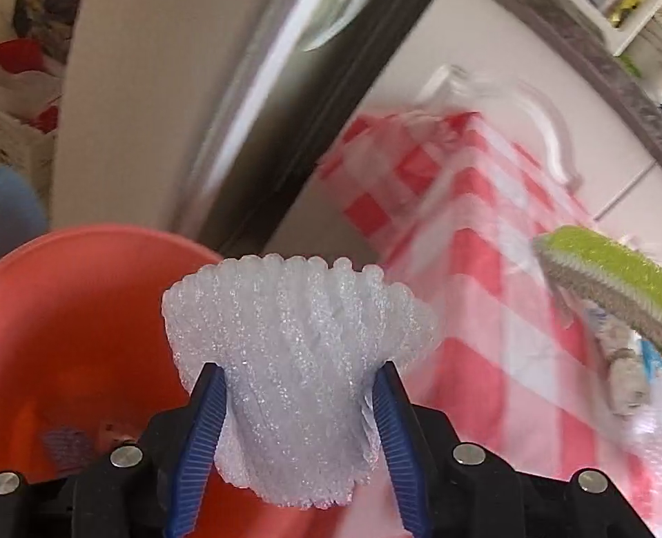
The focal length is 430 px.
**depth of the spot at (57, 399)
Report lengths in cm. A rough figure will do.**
32

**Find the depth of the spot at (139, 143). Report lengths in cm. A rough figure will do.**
37

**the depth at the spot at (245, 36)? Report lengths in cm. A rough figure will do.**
26

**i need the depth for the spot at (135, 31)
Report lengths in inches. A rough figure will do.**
12

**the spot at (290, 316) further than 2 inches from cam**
Yes

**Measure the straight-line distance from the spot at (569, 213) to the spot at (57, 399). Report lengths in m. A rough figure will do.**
0.63

